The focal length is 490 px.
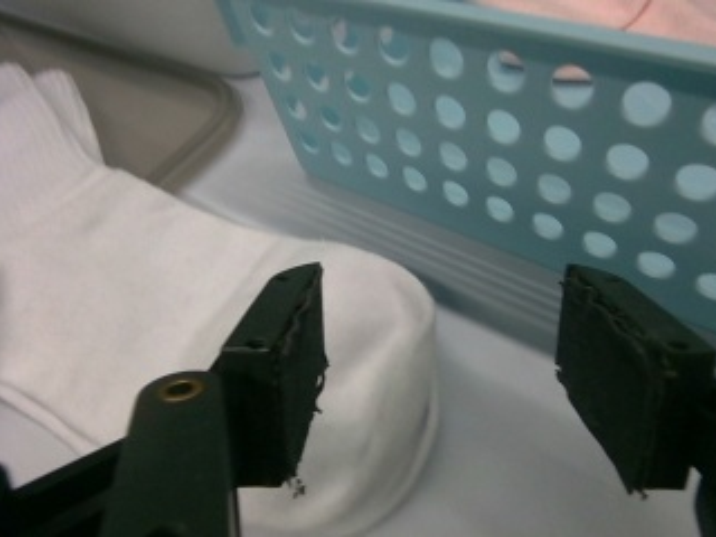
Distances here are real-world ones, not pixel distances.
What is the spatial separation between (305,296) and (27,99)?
21.4 cm

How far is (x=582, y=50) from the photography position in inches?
3.49

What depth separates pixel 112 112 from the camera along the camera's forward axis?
24.9cm

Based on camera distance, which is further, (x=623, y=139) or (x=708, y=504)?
(x=623, y=139)

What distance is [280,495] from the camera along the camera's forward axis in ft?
0.361

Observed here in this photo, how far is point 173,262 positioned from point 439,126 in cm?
10.7

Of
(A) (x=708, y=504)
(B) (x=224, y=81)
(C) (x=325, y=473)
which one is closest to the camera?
(A) (x=708, y=504)

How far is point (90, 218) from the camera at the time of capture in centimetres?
19.6

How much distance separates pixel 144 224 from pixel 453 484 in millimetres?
145

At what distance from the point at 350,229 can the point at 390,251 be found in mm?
19

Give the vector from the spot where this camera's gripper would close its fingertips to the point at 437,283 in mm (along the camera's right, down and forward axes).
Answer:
(8, -4, 47)

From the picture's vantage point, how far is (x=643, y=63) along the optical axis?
84 mm

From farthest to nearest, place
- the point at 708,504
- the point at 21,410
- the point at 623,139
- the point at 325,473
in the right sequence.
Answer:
the point at 21,410 → the point at 325,473 → the point at 623,139 → the point at 708,504

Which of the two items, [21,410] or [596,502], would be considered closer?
[596,502]

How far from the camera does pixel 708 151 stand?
0.090 m

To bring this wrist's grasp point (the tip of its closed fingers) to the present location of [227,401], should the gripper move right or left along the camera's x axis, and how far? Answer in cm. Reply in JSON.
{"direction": "left", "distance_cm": 3.7}

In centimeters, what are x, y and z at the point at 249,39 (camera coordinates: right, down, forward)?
(-3.3, -7.0, 15.0)

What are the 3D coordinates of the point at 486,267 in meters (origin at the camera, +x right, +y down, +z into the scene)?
(0.043, 0.000, 0.158)

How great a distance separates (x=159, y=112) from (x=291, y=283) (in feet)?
0.615

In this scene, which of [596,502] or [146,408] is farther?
[596,502]

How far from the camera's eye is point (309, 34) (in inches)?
5.23

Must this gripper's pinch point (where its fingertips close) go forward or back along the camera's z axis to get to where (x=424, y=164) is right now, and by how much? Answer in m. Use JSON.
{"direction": "forward", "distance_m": 0.036}

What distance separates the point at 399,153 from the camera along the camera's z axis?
5.91 inches

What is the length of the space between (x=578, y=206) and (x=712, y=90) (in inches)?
1.74

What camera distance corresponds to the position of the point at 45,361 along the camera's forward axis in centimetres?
16.7

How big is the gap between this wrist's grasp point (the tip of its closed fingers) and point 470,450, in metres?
0.043

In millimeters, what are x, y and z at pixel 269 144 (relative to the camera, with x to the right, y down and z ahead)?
(-38, -54, 216)
